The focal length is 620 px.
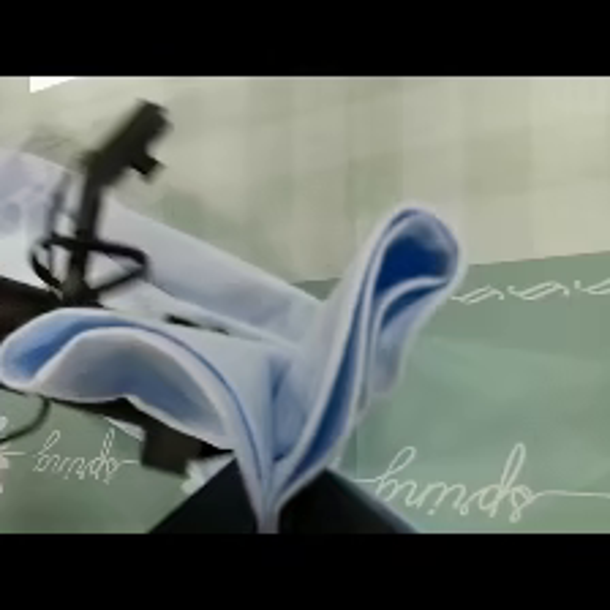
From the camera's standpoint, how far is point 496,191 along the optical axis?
38.6cm

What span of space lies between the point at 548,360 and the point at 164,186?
1.048ft

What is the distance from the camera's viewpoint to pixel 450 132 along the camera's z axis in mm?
401

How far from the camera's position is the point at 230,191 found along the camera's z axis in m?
0.48

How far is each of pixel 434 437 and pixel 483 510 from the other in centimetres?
5.1

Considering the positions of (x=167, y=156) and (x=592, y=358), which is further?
(x=167, y=156)

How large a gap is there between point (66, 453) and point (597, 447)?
1.317 feet

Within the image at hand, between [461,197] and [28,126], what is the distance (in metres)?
0.42

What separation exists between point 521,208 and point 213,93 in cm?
25.4

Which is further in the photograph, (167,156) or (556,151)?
(167,156)

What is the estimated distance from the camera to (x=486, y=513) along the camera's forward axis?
37.5 centimetres

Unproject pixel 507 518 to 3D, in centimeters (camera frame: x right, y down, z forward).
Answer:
(14.3, 10.6, 36.8)

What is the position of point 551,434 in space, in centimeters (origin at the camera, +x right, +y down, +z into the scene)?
(16.5, 5.5, 35.9)

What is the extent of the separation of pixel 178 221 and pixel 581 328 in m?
0.30

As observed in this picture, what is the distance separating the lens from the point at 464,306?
388 mm

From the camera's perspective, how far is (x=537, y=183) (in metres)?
0.38

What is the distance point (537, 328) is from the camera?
367 mm

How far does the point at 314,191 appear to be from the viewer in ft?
1.47

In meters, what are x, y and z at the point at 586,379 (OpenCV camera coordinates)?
(0.181, 0.023, 0.353)

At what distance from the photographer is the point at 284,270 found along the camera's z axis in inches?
17.80
